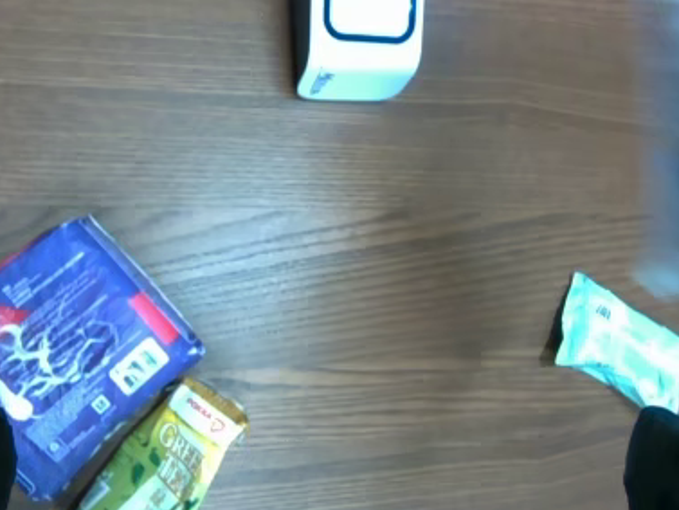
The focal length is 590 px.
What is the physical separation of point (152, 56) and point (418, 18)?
0.204 metres

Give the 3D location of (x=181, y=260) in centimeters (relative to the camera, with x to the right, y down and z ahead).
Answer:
(-11.7, 0.4, 42.7)

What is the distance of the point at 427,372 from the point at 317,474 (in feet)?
0.390

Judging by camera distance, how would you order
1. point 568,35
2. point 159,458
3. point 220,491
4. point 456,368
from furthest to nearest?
point 568,35, point 456,368, point 220,491, point 159,458

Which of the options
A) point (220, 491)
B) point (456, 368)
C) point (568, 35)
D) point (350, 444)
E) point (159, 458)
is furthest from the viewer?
point (568, 35)

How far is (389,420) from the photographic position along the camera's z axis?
0.469 m

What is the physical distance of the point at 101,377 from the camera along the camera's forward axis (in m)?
0.348

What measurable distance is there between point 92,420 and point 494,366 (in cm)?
32.1

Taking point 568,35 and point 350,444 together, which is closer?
point 350,444

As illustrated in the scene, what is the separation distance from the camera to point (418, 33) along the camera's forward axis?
437mm

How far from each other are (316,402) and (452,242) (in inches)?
6.96

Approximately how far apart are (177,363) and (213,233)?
4.30 inches

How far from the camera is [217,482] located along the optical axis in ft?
1.379

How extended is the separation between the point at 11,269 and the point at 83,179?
95 millimetres

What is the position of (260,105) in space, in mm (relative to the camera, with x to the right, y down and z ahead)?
(-64, -119, 460)

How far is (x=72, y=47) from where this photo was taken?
416 millimetres

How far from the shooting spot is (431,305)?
49.2 cm

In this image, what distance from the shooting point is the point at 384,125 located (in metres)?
0.495

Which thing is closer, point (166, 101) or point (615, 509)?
point (166, 101)

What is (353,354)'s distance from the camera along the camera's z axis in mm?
465

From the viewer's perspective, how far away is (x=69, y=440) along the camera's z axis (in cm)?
33.9

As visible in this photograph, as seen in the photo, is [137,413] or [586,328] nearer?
[137,413]

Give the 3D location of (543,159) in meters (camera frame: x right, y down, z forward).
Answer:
(0.187, -0.089, 0.546)
